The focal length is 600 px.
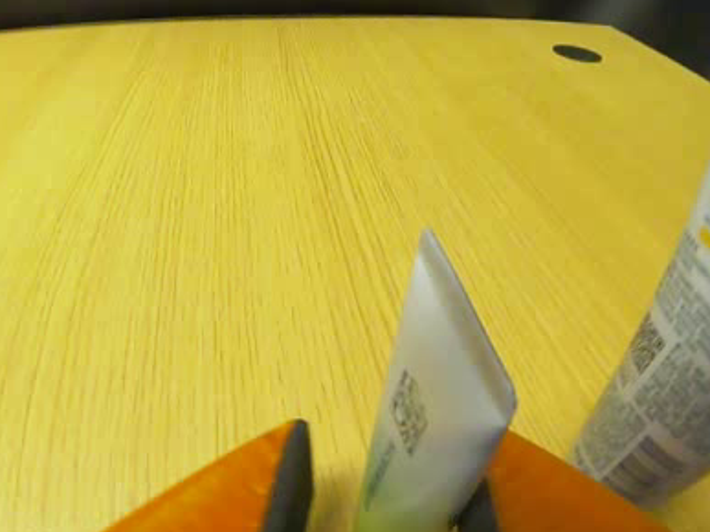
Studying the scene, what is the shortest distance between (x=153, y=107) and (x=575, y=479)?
1.242ft

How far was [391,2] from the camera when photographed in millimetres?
611

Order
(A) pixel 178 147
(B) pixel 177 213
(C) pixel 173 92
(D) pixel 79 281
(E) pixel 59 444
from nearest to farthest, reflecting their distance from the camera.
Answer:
(E) pixel 59 444, (D) pixel 79 281, (B) pixel 177 213, (A) pixel 178 147, (C) pixel 173 92

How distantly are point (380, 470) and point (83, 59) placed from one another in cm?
49.8

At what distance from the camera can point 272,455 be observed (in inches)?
5.00

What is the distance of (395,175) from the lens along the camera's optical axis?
0.33 meters

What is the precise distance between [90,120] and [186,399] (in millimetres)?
265

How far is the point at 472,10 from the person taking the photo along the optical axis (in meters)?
0.63

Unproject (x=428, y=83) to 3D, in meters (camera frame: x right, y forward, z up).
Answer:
(0.059, 0.448, 0.166)

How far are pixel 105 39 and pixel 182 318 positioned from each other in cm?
42.7

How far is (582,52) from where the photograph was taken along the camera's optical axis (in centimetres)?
55.5

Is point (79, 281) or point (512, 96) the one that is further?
point (512, 96)

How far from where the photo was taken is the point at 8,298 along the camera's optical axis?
229 millimetres

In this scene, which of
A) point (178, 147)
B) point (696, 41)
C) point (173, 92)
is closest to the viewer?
point (178, 147)

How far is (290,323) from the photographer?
23.5 cm

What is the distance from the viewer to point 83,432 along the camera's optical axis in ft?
0.60

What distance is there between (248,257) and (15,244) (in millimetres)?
120

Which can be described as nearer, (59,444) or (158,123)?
(59,444)

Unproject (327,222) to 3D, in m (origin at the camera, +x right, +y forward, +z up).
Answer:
(-0.014, 0.291, 0.024)

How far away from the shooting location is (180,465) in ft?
0.58

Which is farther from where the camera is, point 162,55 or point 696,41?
point 696,41

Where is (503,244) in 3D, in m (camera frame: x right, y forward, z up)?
(0.073, 0.284, 0.011)

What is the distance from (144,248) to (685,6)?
719 millimetres
